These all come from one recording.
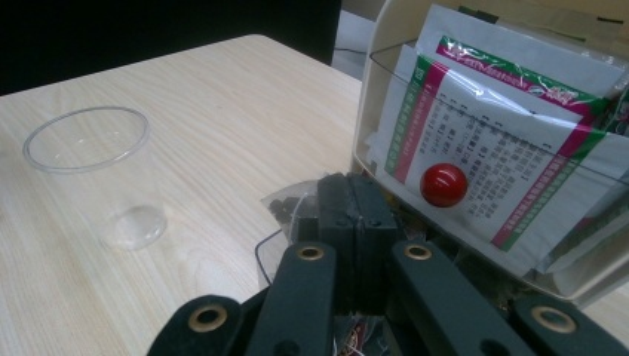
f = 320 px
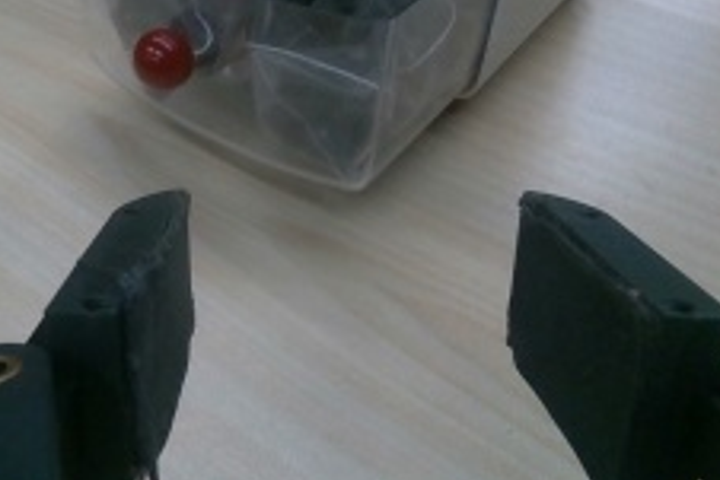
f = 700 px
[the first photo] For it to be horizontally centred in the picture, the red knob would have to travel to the left.
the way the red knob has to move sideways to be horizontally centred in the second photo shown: right.
